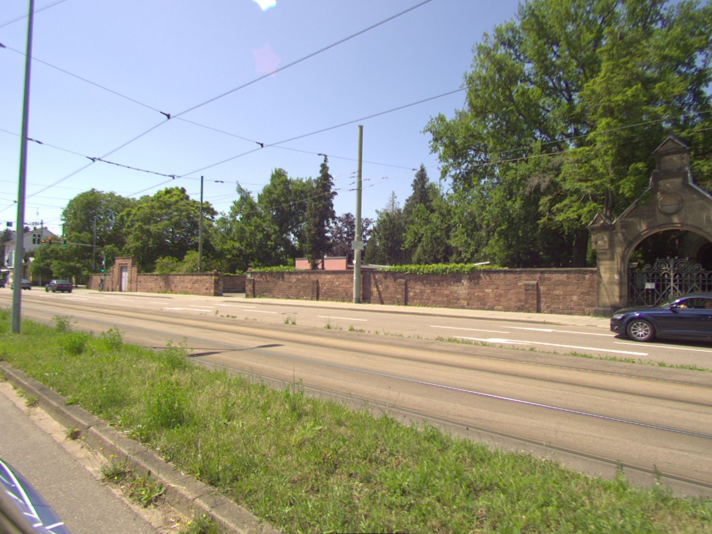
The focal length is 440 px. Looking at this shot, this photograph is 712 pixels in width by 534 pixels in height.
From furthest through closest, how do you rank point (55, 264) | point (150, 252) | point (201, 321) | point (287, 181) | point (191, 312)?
point (55, 264)
point (287, 181)
point (150, 252)
point (191, 312)
point (201, 321)

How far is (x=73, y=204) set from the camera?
211ft

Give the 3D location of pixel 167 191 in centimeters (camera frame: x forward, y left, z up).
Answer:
(6493, 2719, 1060)

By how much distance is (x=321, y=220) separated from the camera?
3760cm

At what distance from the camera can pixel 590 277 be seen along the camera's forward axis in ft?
58.6

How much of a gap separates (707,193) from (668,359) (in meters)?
9.81

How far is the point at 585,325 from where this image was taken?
49.4 feet

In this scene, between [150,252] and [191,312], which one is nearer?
[191,312]

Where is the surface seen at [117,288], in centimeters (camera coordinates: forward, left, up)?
(5258, 2763, -240)

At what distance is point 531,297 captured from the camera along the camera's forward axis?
19.4 meters

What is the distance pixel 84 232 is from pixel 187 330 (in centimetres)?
5749

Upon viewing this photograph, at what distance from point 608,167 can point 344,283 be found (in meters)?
15.6

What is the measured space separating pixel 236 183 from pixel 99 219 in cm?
1970

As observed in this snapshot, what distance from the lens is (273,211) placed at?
63542 mm

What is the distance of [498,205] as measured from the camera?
993 inches

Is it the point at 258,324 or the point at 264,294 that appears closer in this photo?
the point at 258,324

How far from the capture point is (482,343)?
11395 millimetres

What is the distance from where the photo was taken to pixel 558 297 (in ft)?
61.4

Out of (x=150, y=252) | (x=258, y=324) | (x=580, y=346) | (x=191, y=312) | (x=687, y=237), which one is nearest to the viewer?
(x=580, y=346)

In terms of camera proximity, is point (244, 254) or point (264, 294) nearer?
point (264, 294)

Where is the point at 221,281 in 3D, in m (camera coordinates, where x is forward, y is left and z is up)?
(38.67, 11.52, -1.22)

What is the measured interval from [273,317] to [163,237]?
4632 centimetres

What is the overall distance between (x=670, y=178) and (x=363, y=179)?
15.3 m
